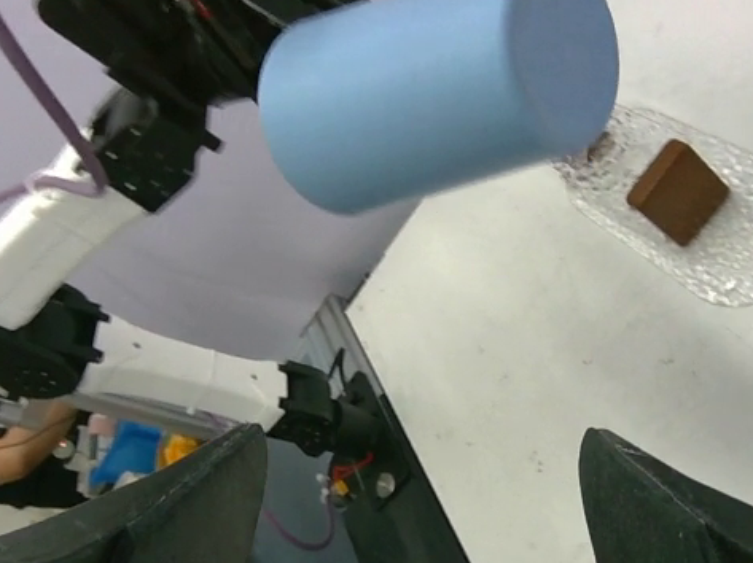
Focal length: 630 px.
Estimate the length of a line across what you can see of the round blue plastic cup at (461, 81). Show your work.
Real span ≈ 14.1 cm
Opposite edges: (266, 132), (615, 41)
Span in the image = sqrt((615 - 266)^2 + (132 - 41)^2) = 361 px
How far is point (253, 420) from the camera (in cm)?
66.5
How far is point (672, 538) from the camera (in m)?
0.09
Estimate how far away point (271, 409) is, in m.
0.66
